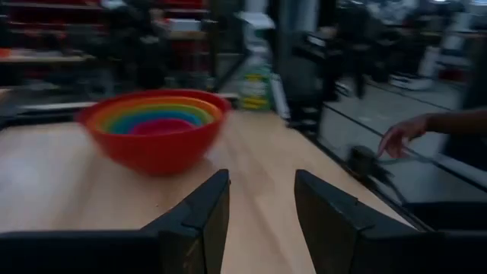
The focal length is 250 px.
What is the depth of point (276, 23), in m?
0.678
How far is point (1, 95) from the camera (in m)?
0.796
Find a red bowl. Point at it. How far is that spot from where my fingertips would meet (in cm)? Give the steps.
Where the fingertips would meet: pixel (268, 182), depth ≈ 11.0 cm
Red bowl: pixel (157, 154), depth ≈ 36.4 cm
Ahead = object depth - fingertip depth = 36.4 - 11.0 = 25.4 cm
Right of the fingertips ≈ -14.0 cm
Down from the fingertips ≈ 0.4 cm
Distance = √(ahead² + right² + down²) = √(25.4² + (-14.0)² + 0.4²) = 29.0 cm
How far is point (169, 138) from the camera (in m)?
0.352
